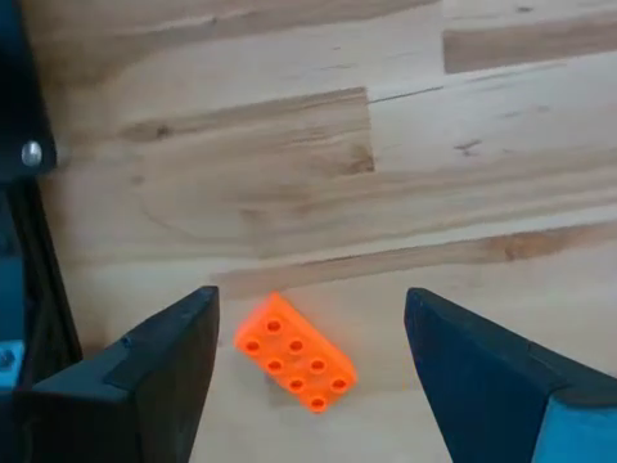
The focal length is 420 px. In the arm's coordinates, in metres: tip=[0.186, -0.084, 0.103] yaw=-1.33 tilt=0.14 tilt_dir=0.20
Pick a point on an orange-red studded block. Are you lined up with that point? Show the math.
Orange-red studded block: at (277, 340)
Where the gripper would land: (300, 223)
Error right in the image ≈ -0.013 m
Error up in the image ≈ -0.060 m
Image right, in the arm's axes = (cos(yaw), sin(yaw)) = (cos(-1.33), sin(-1.33)) = (0.238, -0.971)
Image up, in the arm's axes = (-sin(yaw), cos(yaw)) = (0.971, 0.238)
Move = error right · image right + error up · image up = -0.013 · (0.238, -0.971) + (-0.060) · (0.971, 0.238) = (-0.061, -0.002) m
New position = tip + move = (0.186, -0.084) + (-0.061, -0.002) = (0.125, -0.086) m
Length of the move = √((-0.061)² + (-0.002)²) = 0.061 m
Lined up (within 0.02 m)? 0.061 ≥ 0.02, so no
